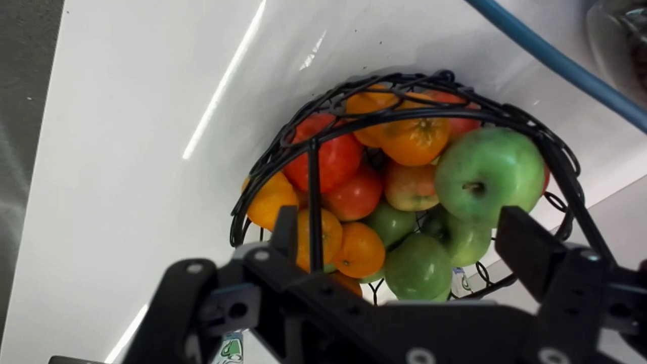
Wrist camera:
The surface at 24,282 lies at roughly 0.54 meters from the camera.
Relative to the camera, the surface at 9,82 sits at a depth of 1.20 meters.
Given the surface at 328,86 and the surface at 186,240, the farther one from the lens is the surface at 186,240.
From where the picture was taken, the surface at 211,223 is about 0.46 meters away.
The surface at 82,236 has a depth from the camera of 0.47 meters.
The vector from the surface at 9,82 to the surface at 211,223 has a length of 1.21 meters.
